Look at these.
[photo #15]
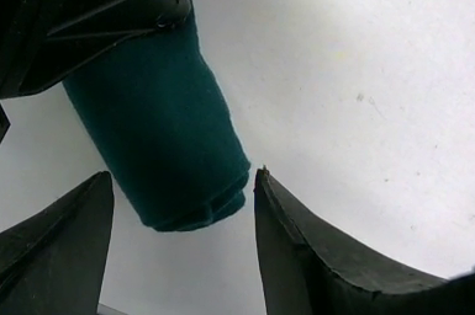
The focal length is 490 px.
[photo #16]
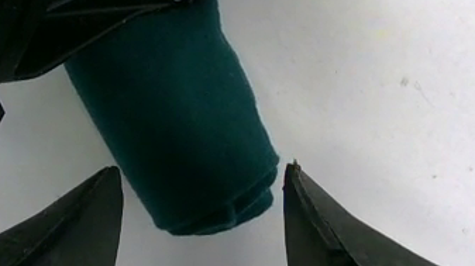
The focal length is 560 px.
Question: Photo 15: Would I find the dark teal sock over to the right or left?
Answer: left

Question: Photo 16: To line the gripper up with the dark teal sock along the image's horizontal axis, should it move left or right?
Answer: left

